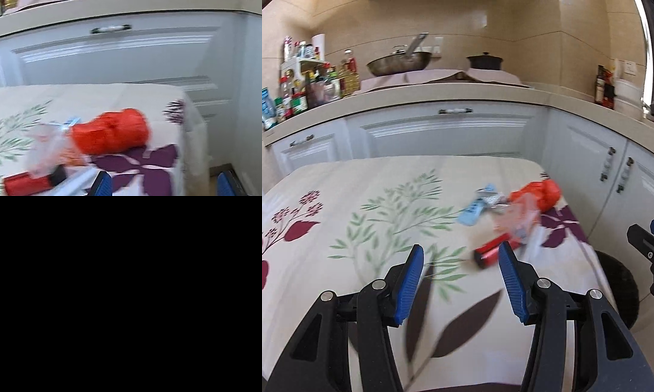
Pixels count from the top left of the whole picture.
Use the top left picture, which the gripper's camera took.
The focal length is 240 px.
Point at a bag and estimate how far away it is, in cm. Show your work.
Position in the image: (110, 133)
Opposite edges: (105, 112), (114, 153)
Size in the image = √((114 - 105)² + (153 - 112)²) = 42 px
Physical size ≈ 4.7 cm
Distance from the camera = focal length · physical size / size in the image = 240 · 4.7 / 42 = 26.9 cm
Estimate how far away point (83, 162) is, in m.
0.231
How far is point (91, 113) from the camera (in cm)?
36.2
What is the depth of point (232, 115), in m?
0.873
